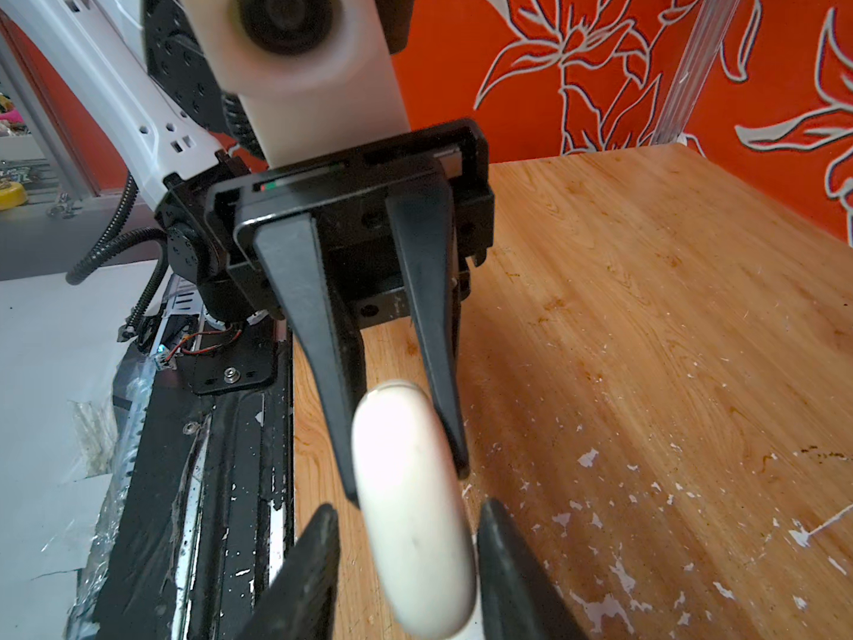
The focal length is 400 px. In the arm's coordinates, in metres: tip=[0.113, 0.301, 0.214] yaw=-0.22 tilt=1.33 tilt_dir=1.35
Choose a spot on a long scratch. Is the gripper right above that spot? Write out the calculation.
Long scratch: pixel (801, 536)
Going straight down, the gripper lands at: (404, 520)
Error right in the picture ≈ 0.275 m
Error up in the picture ≈ 0.068 m, ignoring height (the point only appears below the landing spot because of the viewpoint)
Picture right, in the arm's axes = (cos(yaw), sin(yaw)) = (cos(-0.22), sin(-0.22)) = (0.976, -0.218)
Picture up, in the arm's axes = (-sin(yaw), cos(yaw)) = (0.218, 0.976)
Move = error right * picture right + error up * picture up = 0.275 * (0.976, -0.218) + 0.068 * (0.218, 0.976) = (0.283, 0.006) m
New position = tip + move = (0.113, 0.301) + (0.283, 0.006) = (0.396, 0.307) m
Distance to move = sqrt(0.283^2 + 0.006^2) = 0.283 m
Lined up (within 0.02 m)? 0.283 >= 0.02, so no
